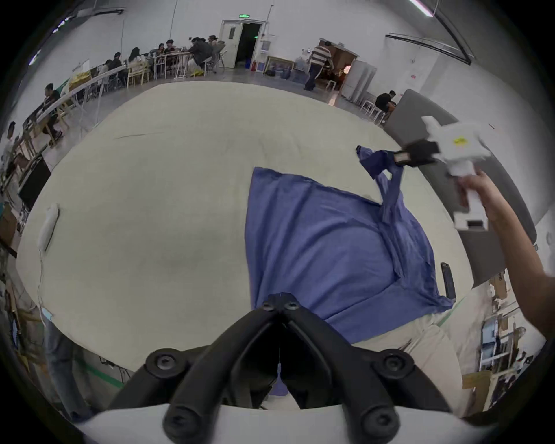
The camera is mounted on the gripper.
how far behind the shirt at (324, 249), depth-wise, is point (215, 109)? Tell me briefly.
Estimated 22.7 centimeters.
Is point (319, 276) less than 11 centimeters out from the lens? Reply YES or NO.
NO
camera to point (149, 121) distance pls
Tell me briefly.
Somewhere near 40.5 centimeters.
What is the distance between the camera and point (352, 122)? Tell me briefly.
Somewhere near 86.8 centimeters.
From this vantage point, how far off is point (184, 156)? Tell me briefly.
Close to 33.9 centimeters.
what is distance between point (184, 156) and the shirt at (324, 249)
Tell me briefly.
38.1 centimeters
